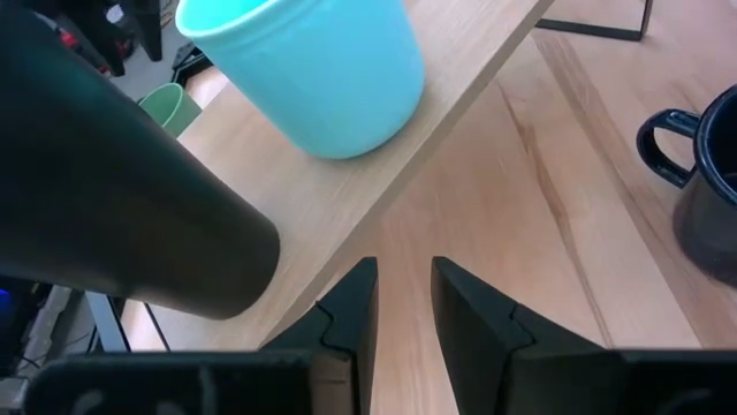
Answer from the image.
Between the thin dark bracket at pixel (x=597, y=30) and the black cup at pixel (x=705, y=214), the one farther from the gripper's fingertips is the thin dark bracket.
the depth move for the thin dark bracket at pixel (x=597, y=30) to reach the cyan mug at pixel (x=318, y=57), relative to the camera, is closer
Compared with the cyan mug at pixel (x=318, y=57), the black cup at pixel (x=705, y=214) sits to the right in the photo.
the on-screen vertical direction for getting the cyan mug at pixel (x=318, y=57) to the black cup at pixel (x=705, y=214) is down
